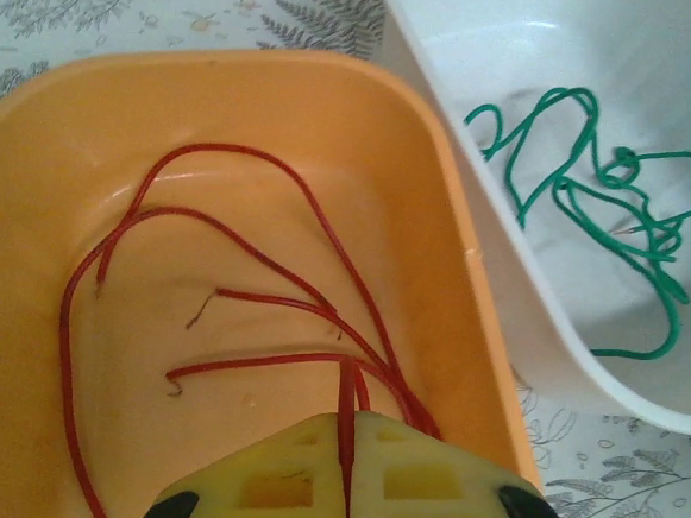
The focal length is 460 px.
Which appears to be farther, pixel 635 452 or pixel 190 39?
pixel 190 39

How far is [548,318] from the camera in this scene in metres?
0.150

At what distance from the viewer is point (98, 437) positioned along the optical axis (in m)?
0.173

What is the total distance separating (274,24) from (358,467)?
267mm

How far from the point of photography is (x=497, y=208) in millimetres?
162

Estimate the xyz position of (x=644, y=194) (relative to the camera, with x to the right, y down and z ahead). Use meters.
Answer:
(0.159, -0.034, 0.248)

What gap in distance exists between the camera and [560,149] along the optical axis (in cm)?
25.8

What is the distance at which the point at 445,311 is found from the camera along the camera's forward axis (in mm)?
168

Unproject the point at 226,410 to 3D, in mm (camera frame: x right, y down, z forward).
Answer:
(-48, 61, 183)

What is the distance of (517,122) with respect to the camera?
0.858 feet

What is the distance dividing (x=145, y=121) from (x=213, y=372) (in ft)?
0.350

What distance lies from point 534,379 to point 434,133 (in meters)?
0.106

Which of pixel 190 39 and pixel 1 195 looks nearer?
pixel 1 195

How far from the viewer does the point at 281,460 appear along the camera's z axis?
72 mm

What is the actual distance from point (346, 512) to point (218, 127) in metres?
0.177

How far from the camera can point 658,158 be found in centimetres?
25.9

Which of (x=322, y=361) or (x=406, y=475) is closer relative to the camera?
(x=406, y=475)
